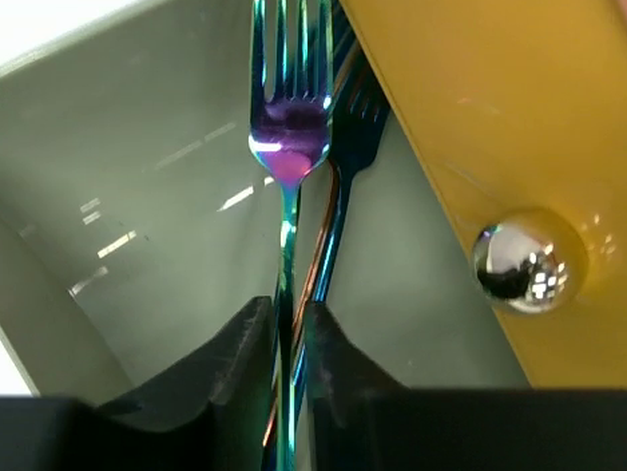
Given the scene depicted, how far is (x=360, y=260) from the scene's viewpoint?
237mm

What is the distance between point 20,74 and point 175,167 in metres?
0.086

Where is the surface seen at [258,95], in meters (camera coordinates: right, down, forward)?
(-0.014, -0.037, 0.139)

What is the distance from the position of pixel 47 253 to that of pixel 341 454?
7.73 inches

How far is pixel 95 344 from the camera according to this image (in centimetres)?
20.4

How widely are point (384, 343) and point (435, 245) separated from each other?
0.169 feet

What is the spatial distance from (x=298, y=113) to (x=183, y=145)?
0.325 feet

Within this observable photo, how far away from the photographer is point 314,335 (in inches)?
4.40

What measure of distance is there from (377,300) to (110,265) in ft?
0.385

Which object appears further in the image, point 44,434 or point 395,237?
point 395,237

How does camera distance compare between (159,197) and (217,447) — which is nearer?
(217,447)

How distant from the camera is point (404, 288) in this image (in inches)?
9.46

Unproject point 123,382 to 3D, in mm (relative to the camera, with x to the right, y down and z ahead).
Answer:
(-76, 59, 207)

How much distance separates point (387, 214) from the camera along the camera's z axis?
0.792 ft

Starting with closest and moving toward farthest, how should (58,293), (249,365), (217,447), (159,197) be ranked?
1. (217,447)
2. (249,365)
3. (58,293)
4. (159,197)

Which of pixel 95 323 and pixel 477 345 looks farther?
pixel 477 345

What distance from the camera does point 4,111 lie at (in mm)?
152

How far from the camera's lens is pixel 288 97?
0.140 metres

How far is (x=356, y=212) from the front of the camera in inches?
9.36

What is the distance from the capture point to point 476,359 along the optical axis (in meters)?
0.243

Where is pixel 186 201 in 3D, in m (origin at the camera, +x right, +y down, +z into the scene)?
(-0.055, -0.015, 0.226)

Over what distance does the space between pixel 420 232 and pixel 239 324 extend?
144 mm

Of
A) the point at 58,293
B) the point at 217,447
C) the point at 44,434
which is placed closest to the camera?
the point at 44,434
